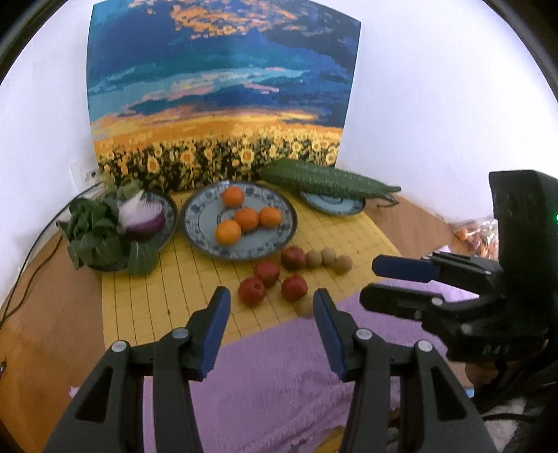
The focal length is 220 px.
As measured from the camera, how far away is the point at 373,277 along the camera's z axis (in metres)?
0.29

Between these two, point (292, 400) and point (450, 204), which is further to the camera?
point (450, 204)

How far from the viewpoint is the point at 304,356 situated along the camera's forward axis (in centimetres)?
19.7

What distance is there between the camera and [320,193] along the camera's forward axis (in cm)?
37.9

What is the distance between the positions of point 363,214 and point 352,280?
0.17m

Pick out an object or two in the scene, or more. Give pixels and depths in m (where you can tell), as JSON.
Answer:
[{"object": "blue-patterned plate", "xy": [189, 222], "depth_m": 0.298}, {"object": "sunflower painting", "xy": [223, 105], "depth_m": 0.296}, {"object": "cable", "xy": [31, 250]}, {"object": "red onion", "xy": [142, 218], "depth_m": 0.237}]

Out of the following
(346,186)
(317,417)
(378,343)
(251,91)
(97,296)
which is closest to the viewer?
(378,343)

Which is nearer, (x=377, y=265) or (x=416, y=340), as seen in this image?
(x=377, y=265)

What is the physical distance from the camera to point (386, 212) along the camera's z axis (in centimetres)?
42.1

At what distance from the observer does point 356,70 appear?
0.33 metres

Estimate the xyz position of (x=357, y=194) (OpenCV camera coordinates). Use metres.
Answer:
(0.170, -0.082, 0.379)

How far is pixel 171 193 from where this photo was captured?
360mm

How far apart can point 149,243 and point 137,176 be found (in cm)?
15.1

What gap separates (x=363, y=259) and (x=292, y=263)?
0.13m

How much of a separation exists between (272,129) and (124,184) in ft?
0.95

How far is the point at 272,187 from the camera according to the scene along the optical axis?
40.9 centimetres

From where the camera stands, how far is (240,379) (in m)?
0.17

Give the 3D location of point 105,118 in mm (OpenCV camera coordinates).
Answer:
(-258, -188, 221)
